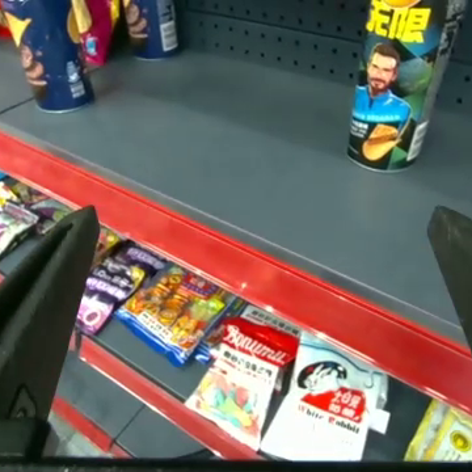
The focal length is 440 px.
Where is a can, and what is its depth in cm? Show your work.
Pixel: (411, 25)
Opposite edges: (358, 72), (437, 89)
Size in the image = sqrt((437 - 358)^2 + (89 - 72)^2) = 81 px
Actual size: about 6.1 cm
Depth = focal length * actual size / size in the image = 440 * 6.1 / 81 = 33.1 cm
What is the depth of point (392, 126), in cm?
35.9
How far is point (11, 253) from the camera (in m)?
0.91
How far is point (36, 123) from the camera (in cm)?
45.7
